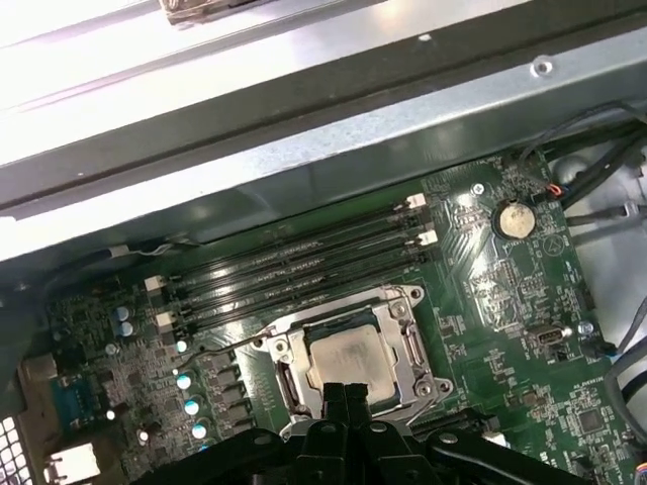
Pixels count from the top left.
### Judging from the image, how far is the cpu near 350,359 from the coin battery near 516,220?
12.0 cm

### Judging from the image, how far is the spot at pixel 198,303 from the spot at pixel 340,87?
17.6 cm

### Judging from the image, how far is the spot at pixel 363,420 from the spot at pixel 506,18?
11.2 cm

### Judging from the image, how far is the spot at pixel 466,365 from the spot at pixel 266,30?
24.4 cm

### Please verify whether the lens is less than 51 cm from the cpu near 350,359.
Yes

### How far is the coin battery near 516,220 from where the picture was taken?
22.4 cm

